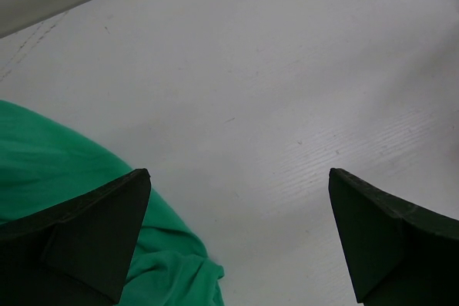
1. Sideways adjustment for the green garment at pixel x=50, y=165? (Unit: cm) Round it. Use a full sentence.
The lateral shift required before the jaws line up with the green garment at pixel x=50, y=165 is 20 centimeters left.
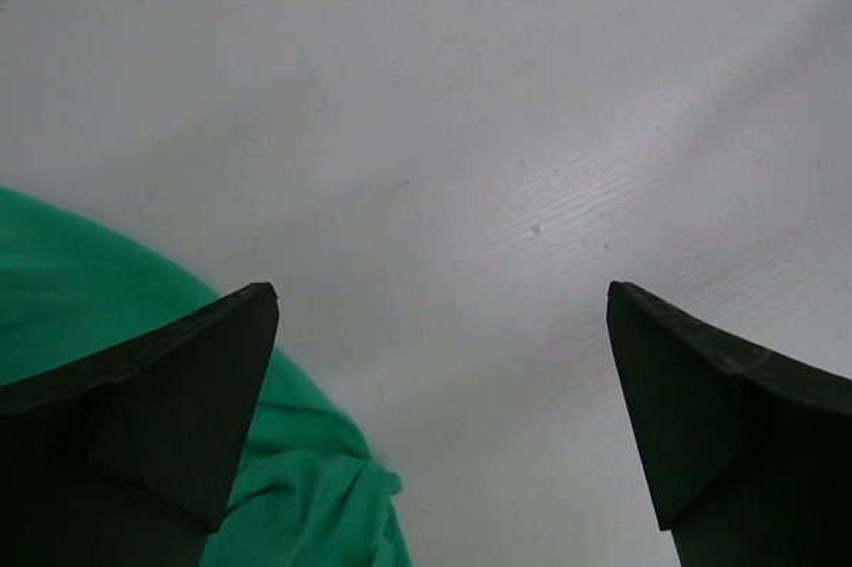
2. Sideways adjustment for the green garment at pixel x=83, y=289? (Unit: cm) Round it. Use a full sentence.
The lateral shift required before the jaws line up with the green garment at pixel x=83, y=289 is 20 centimeters left.
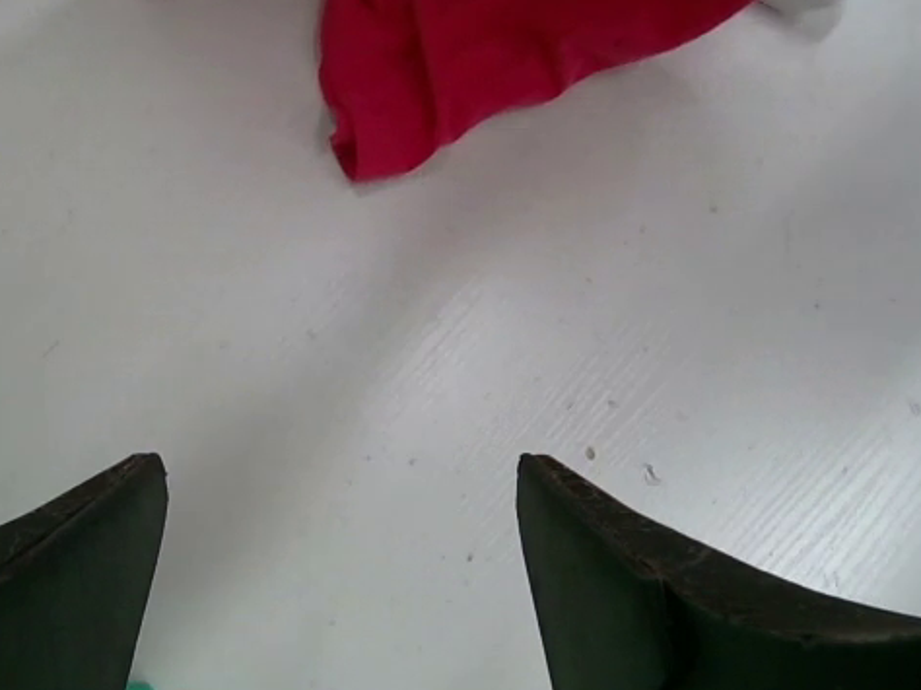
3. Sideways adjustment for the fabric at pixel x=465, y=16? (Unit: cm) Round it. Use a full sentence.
The lateral shift required before the jaws line up with the fabric at pixel x=465, y=16 is 5 centimeters right.
